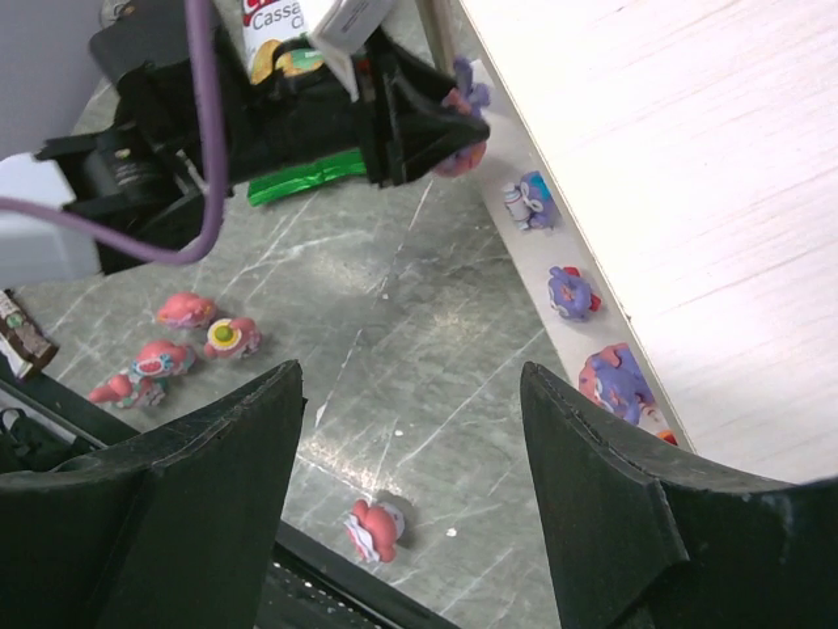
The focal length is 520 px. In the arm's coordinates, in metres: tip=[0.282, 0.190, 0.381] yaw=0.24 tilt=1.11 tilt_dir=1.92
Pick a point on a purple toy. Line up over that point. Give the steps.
Purple toy: at (574, 300)
Going straight down, the gripper lands at: (510, 414)
Error right in the picture ≈ 0.060 m
Error up in the picture ≈ 0.082 m
Picture right, in the arm's axes = (cos(yaw), sin(yaw)) = (cos(0.24), sin(0.24)) = (0.971, 0.238)
Picture up, in the arm's axes = (-sin(yaw), cos(yaw)) = (-0.238, 0.971)
Move = error right × picture right + error up × picture up = 0.060 × (0.971, 0.238) + 0.082 × (-0.238, 0.971) = (0.039, 0.094) m
Goal = tip + move = (0.282, 0.190) + (0.039, 0.094) = (0.321, 0.284) m
Length of the move = √(0.039² + 0.094²) = 0.102 m
Lined up already (within 0.02 m)? 0.102 ≥ 0.02, so no
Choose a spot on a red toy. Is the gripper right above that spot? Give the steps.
Red toy: at (376, 527)
Going straight down, the gripper lands at: (510, 414)
Error right in the picture ≈ -0.117 m
Error up in the picture ≈ -0.100 m
Picture right, in the arm's axes = (cos(yaw), sin(yaw)) = (cos(0.24), sin(0.24)) = (0.971, 0.238)
Picture up, in the arm's axes = (-sin(yaw), cos(yaw)) = (-0.238, 0.971)
Move = error right × picture right + error up × picture up = -0.117 × (0.971, 0.238) + (-0.100) × (-0.238, 0.971) = (-0.090, -0.125) m
Goal = tip + move = (0.282, 0.190) + (-0.090, -0.125) = (0.192, 0.065) m
Length of the move = √((-0.090)² + (-0.125)²) = 0.154 m
Lined up (within 0.02 m)? 0.154 ≥ 0.02, so no
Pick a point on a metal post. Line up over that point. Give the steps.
Metal post: at (440, 29)
Going straight down, the gripper lands at: (510, 414)
Error right in the picture ≈ -0.033 m
Error up in the picture ≈ 0.303 m
Picture right, in the arm's axes = (cos(yaw), sin(yaw)) = (cos(0.24), sin(0.24)) = (0.971, 0.238)
Picture up, in the arm's axes = (-sin(yaw), cos(yaw)) = (-0.238, 0.971)
Move = error right × picture right + error up × picture up = -0.033 × (0.971, 0.238) + 0.303 × (-0.238, 0.971) = (-0.104, 0.286) m
Goal = tip + move = (0.282, 0.190) + (-0.104, 0.286) = (0.178, 0.476) m
Length of the move = √((-0.104)² + 0.286²) = 0.304 m
Lined up already (within 0.02 m)? 0.304 ≥ 0.02, so no
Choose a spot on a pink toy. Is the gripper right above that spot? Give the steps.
Pink toy: at (231, 337)
Going straight down, the gripper lands at: (510, 414)
Error right in the picture ≈ -0.274 m
Error up in the picture ≈ 0.076 m
Picture right, in the arm's axes = (cos(yaw), sin(yaw)) = (cos(0.24), sin(0.24)) = (0.971, 0.238)
Picture up, in the arm's axes = (-sin(yaw), cos(yaw)) = (-0.238, 0.971)
Move = error right × picture right + error up × picture up = -0.274 × (0.971, 0.238) + 0.076 × (-0.238, 0.971) = (-0.284, 0.009) m
Goal = tip + move = (0.282, 0.190) + (-0.284, 0.009) = (-0.002, 0.199) m
Length of the move = √((-0.284)² + 0.009²) = 0.284 m
Lined up (within 0.02 m)? 0.284 ≥ 0.02, so no
